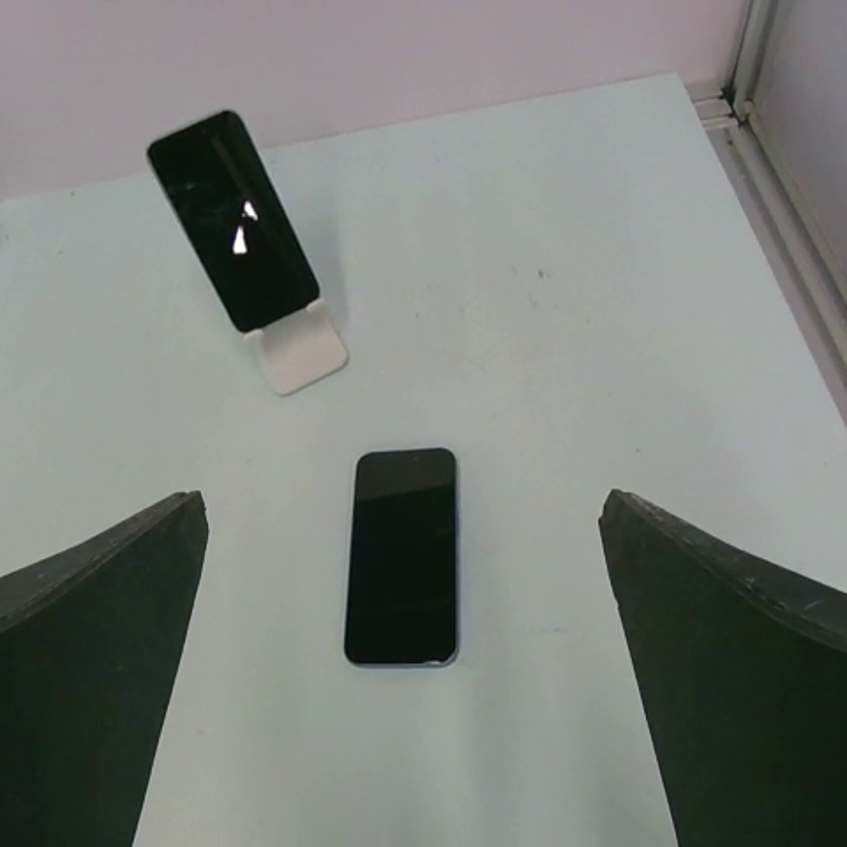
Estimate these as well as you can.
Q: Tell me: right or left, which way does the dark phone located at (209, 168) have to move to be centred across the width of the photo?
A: right
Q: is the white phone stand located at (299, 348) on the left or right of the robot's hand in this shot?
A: left
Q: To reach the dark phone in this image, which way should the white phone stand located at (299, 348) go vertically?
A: up
